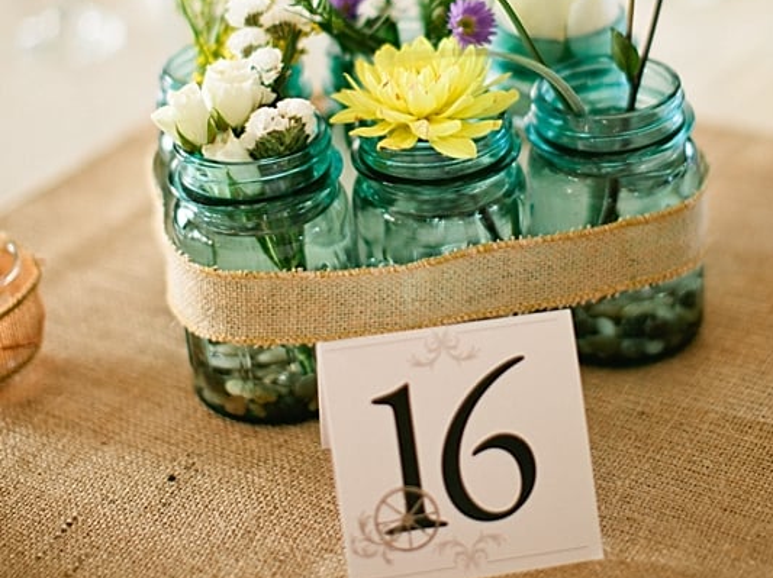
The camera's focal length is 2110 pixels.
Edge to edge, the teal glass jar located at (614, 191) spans 3.1 in.
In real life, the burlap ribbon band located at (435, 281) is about 9.2 in long.
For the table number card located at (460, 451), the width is 4.1 in.
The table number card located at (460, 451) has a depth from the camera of 34.8 in.
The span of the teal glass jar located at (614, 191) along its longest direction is 5.4 in.
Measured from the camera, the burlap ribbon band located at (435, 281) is 36.7 in away.
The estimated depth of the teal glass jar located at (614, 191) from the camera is 37.3 in.
